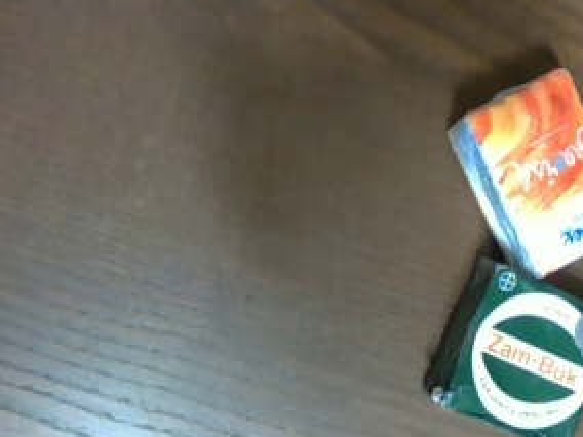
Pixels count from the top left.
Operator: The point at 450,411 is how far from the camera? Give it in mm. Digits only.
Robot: 274
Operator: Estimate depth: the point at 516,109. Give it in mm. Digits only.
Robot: 251
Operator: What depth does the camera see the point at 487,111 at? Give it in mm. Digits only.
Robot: 252
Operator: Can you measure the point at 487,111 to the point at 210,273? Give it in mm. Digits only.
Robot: 124
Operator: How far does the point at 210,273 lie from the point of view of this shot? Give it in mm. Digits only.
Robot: 269
